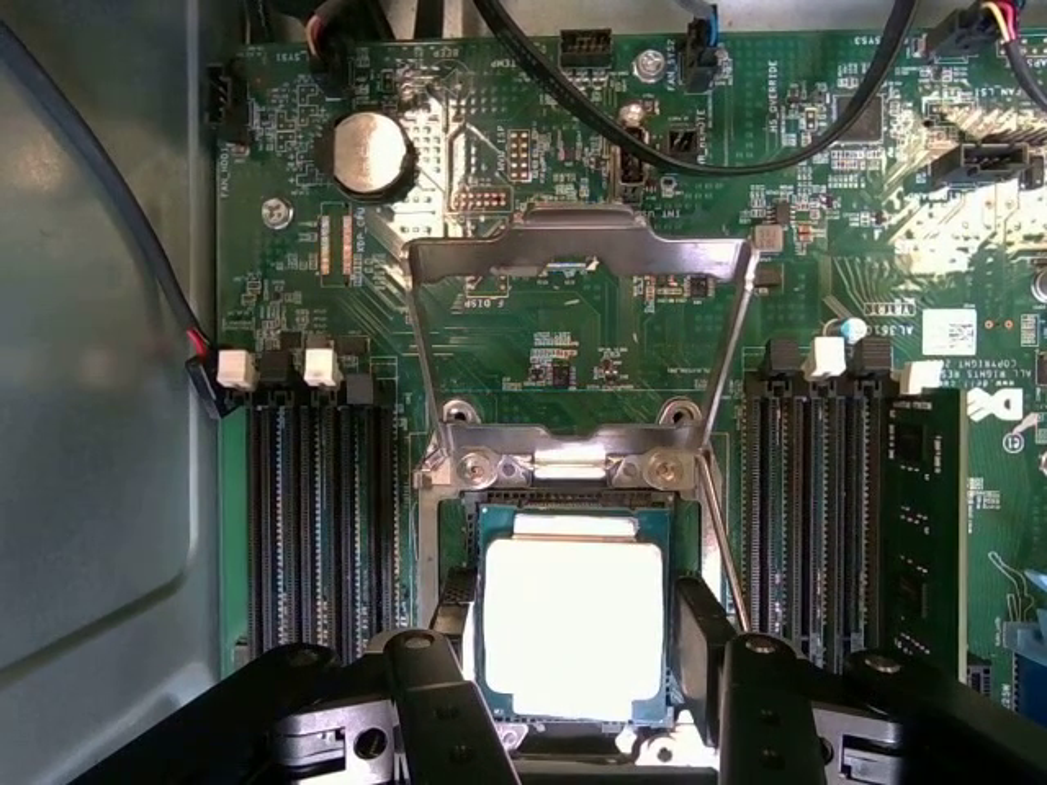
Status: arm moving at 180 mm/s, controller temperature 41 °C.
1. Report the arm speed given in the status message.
180 mm/s
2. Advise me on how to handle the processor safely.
Hold it by its edges and avoid touching the contacts on its underside.
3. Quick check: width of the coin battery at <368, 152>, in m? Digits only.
0.021
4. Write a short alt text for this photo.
A robot gripper with its fingers around a processor on a green computer board.
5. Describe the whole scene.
A green circuit board sits inside a metal case, with a processor between two black gripper fingers and a metal retention frame raised behind it. Banks of memory slots stand on both sides, and a round silver battery and several dark cables are near the top.
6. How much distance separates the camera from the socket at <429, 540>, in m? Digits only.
0.162
